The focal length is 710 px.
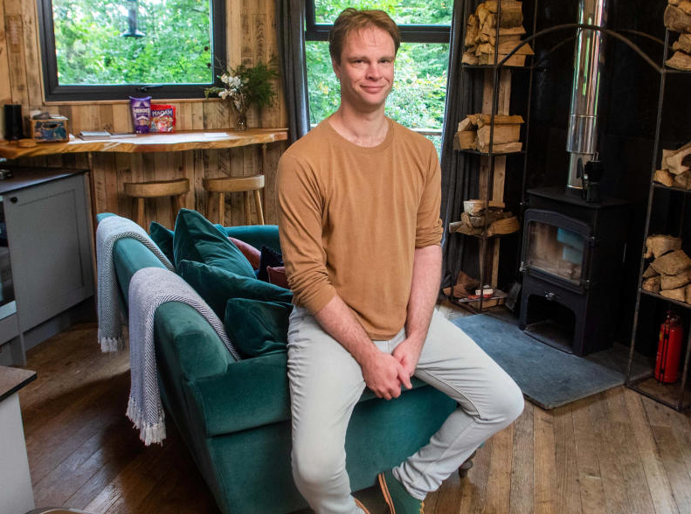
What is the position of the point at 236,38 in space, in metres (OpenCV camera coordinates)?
(-0.73, -1.47, 4.73)

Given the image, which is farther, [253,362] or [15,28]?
[15,28]

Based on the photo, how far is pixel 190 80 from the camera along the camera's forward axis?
4.77m

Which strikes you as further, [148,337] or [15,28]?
[15,28]

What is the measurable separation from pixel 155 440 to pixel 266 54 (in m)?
3.24

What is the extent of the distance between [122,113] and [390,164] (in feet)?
9.83

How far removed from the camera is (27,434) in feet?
9.07

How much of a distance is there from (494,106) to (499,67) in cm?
34

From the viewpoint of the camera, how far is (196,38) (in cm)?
473

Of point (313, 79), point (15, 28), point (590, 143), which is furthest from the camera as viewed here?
point (313, 79)

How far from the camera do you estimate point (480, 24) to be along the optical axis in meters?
4.02

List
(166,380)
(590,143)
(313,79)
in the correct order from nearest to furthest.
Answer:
(166,380)
(590,143)
(313,79)

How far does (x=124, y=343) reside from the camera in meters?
3.00

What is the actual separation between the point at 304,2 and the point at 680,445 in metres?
3.39

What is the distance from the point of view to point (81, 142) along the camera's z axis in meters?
3.95

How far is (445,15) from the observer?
15.0 ft

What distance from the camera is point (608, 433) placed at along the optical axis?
9.25 ft

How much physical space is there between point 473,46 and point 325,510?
3019 mm

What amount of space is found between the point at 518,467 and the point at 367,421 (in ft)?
2.43

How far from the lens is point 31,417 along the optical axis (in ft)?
9.69

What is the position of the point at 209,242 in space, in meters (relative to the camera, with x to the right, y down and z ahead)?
(-0.50, -0.05, 2.59)

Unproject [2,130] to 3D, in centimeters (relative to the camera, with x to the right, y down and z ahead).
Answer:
(-196, -72, 407)
